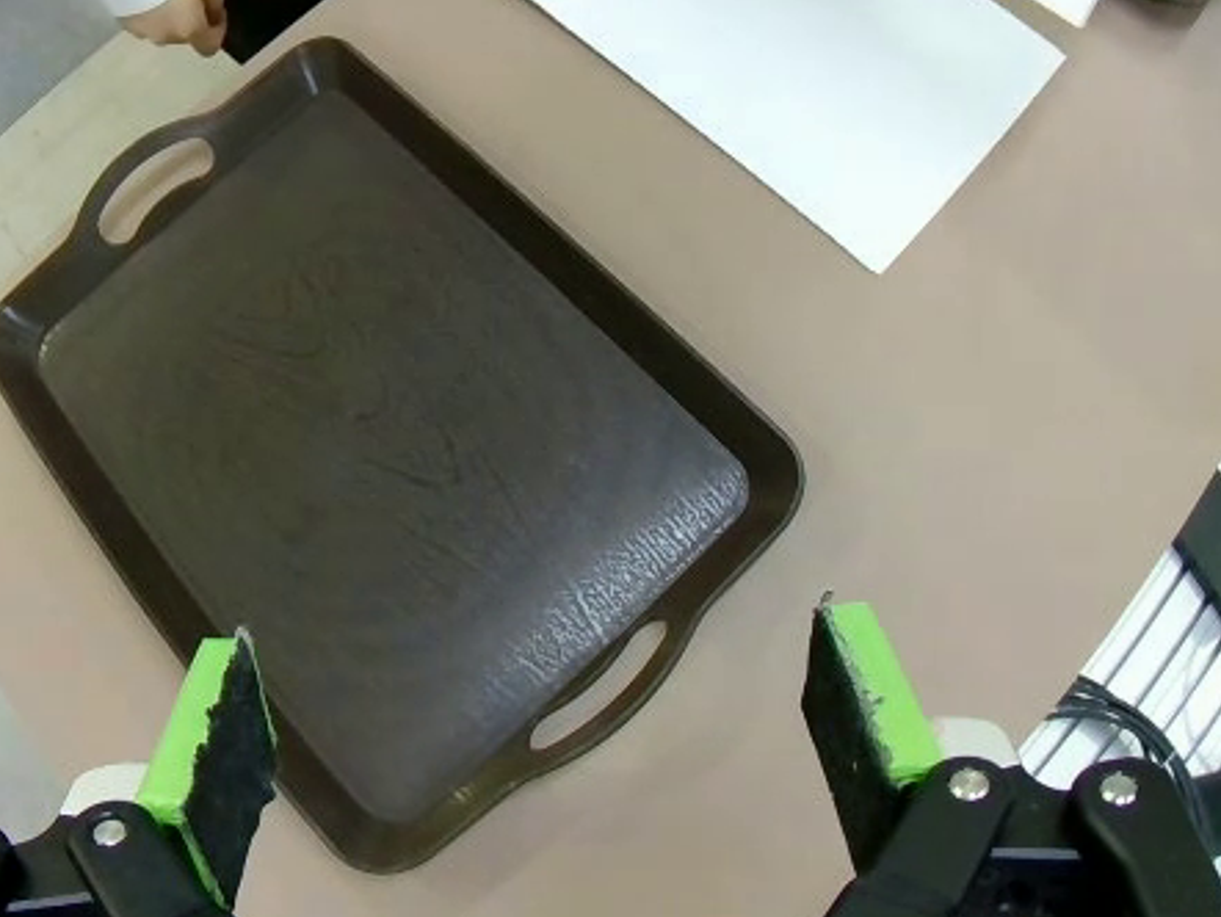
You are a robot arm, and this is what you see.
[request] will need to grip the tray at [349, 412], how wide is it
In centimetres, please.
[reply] 29.1 cm.
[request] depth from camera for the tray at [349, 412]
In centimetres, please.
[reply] 52.1 cm.
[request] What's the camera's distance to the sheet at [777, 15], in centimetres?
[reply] 57.7 cm.
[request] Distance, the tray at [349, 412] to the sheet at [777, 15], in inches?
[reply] 13.8 in.
